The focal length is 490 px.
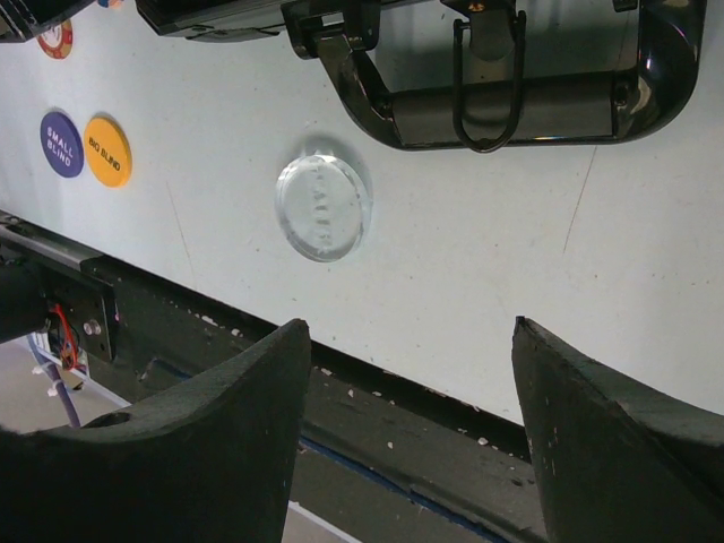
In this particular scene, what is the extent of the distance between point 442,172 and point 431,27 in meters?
0.062

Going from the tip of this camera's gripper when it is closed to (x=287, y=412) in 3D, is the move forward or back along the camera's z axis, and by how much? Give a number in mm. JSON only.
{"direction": "back", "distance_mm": 26}

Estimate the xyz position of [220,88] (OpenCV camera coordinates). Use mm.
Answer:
(-80, -104, 287)

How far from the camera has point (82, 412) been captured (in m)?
0.499

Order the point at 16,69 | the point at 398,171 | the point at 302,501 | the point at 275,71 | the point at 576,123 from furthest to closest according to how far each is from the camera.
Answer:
1. the point at 16,69
2. the point at 302,501
3. the point at 275,71
4. the point at 398,171
5. the point at 576,123

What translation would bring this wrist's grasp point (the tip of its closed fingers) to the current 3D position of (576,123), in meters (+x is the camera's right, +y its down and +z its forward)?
(0.062, -0.071, 0.020)

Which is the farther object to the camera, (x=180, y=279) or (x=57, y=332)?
(x=57, y=332)

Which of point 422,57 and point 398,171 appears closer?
point 422,57

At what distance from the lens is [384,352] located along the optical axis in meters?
0.277

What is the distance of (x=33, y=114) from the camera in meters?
0.402

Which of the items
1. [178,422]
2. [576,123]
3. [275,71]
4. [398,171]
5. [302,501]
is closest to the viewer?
[178,422]

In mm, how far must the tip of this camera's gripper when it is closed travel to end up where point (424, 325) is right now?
109

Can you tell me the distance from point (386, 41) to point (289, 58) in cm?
5.8

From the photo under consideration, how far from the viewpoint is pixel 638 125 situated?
6.33 inches

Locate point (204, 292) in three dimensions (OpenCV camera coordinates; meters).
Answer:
(-0.108, 0.014, 0.350)

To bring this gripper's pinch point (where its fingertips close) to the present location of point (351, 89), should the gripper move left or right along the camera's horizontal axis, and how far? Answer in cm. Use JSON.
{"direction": "left", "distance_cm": 1.9}

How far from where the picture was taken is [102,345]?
431 mm

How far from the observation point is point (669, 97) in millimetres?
151

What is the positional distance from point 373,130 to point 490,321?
0.347ft

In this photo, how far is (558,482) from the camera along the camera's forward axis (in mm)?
99

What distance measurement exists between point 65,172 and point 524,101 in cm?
36.3

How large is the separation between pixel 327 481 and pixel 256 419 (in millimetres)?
255

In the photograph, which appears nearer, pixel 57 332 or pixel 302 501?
pixel 302 501

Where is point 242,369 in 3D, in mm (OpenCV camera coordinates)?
(-24, 20, 103)

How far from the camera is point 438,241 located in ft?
0.776

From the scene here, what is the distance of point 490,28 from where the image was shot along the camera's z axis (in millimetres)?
168

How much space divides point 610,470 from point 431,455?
0.707 feet
